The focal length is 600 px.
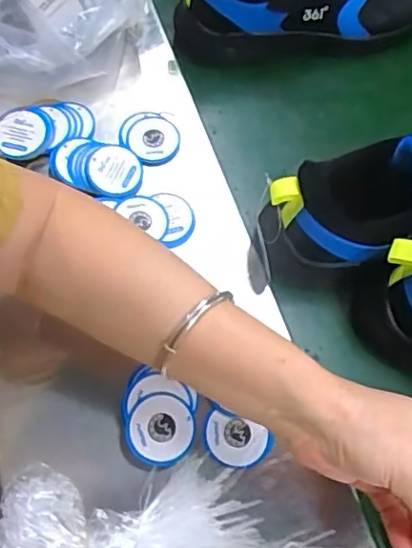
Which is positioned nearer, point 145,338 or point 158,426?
point 145,338

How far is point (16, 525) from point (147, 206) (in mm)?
259

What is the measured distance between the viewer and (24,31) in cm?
50.4

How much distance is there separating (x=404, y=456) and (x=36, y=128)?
0.381 meters

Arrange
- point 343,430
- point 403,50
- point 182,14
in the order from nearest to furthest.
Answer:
point 343,430, point 182,14, point 403,50

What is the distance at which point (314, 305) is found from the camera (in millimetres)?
522

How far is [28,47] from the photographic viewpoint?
497 mm

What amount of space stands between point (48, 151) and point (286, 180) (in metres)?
0.210

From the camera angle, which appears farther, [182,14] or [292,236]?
[182,14]

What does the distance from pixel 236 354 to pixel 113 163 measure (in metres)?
0.228

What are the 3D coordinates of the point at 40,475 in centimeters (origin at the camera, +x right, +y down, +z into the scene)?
(-11.3, 13.6, 41.2)

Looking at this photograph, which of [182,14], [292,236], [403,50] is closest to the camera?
[292,236]

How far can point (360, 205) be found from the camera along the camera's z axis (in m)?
0.458

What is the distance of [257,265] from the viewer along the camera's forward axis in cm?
50.9

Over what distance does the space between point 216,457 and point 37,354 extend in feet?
0.628

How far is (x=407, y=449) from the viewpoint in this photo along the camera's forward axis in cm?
34.0

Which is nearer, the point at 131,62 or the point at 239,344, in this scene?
the point at 239,344

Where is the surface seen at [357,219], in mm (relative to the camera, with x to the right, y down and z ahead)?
(114, -42, 456)

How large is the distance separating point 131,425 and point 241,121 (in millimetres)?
314

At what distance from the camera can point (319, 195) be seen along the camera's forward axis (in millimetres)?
440

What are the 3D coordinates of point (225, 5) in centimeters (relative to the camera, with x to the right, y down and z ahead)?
(1.8, -25.2, 54.3)

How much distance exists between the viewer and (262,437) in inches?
17.61

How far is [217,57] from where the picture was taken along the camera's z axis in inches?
23.63
